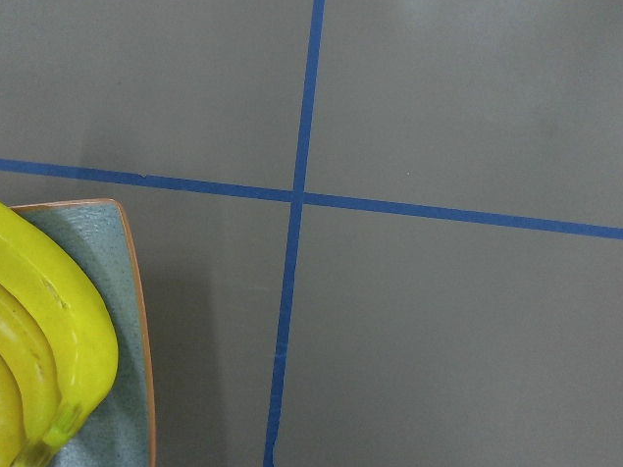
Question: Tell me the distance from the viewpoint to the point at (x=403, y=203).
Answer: 408 millimetres

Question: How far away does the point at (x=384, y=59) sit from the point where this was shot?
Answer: 414 millimetres

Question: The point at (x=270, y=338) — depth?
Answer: 394 millimetres

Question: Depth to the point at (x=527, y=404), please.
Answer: 403 millimetres

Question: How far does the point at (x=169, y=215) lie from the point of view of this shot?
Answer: 396 millimetres

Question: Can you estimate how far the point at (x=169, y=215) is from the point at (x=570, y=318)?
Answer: 369 millimetres

